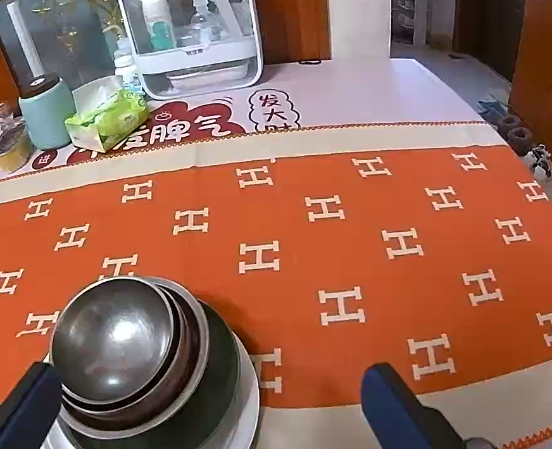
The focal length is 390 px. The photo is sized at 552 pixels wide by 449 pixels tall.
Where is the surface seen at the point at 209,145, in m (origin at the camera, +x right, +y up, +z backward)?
(-0.105, 0.129, -0.618)

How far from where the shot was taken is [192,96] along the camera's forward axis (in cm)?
76.7

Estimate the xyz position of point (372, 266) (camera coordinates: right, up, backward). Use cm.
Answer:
(11.1, -4.6, -43.0)

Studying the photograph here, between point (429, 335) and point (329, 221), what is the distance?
18.8 centimetres

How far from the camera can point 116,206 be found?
0.526 m

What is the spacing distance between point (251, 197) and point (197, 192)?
78mm

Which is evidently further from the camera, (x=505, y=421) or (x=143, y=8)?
(x=143, y=8)

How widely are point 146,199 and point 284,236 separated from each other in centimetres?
20.9

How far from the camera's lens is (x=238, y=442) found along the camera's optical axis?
281 millimetres

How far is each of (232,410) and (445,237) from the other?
328mm

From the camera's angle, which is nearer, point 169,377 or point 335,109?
point 169,377

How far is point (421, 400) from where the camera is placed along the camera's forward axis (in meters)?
0.316

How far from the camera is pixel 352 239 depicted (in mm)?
461

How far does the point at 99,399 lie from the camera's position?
0.777 ft

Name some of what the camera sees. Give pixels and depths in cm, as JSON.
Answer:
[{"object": "teal canister", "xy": [45, 112], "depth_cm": 61.0}, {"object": "green tissue box", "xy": [109, 118], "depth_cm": 61.8}]

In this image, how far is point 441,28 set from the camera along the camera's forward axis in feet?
9.680

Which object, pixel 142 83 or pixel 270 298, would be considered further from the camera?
pixel 142 83

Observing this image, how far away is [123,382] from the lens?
0.247 metres
